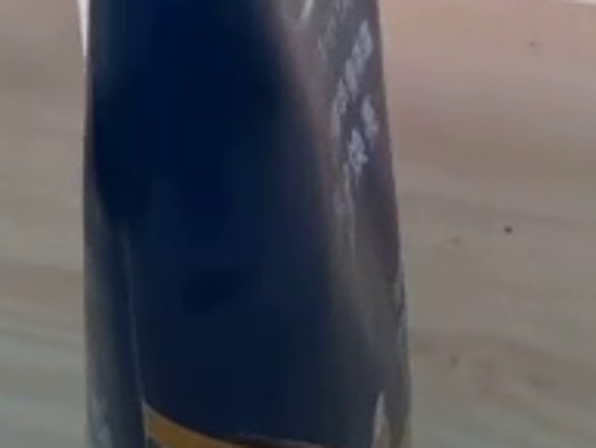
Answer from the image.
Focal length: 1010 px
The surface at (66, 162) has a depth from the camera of 32.8 cm.
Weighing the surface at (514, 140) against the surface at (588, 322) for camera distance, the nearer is the surface at (588, 322).
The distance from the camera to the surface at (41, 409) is 24.9 cm.
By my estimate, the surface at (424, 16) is 40.5 cm from the camera.
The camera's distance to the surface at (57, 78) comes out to 36.6 cm.
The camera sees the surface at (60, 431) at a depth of 24.5 cm.
